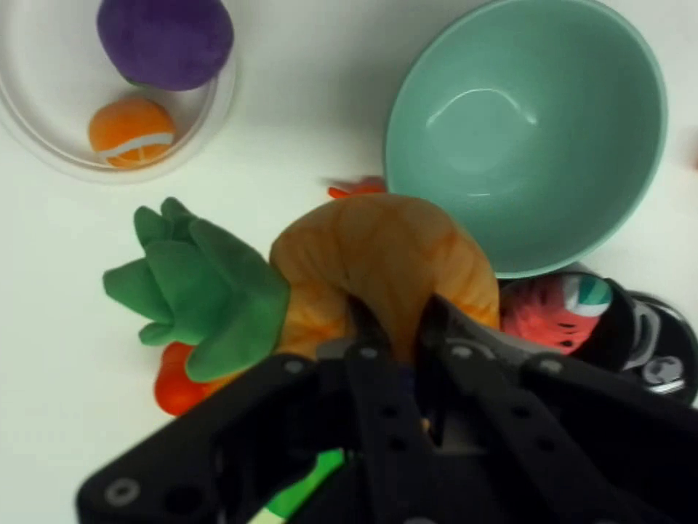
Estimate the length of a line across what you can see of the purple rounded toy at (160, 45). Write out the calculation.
Physical span ≈ 7.7 cm
Edges: (102, 45), (232, 45)
Span in pixels = 232 − 102 = 130 px
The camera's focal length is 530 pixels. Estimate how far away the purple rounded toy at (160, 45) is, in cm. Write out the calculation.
Distance from the camera = focal length × physical span / span in pixels = 530 × 7.7 / 130 = 31.4 cm
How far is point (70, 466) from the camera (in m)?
0.497
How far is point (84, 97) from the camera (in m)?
0.384
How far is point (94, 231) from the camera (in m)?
0.418
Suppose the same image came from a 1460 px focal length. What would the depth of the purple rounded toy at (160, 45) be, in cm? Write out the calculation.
Distance from the camera = focal length × physical span / span in pixels = 1460 × 7.7 / 130 = 86.5 cm
